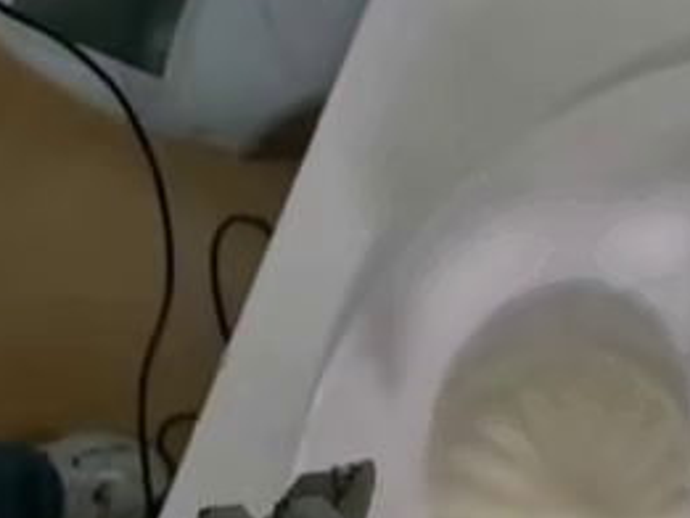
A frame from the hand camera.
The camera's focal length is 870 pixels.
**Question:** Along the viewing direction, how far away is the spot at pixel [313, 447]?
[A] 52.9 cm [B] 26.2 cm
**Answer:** B

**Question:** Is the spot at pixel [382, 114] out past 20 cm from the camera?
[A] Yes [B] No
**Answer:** A

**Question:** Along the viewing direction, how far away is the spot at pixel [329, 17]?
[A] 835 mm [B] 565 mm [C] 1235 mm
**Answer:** A

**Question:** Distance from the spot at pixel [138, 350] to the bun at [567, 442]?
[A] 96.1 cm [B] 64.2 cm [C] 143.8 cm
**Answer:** A

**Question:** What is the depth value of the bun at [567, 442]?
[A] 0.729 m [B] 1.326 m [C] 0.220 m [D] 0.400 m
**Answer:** C

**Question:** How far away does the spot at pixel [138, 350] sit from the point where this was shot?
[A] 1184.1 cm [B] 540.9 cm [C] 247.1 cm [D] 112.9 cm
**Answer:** D

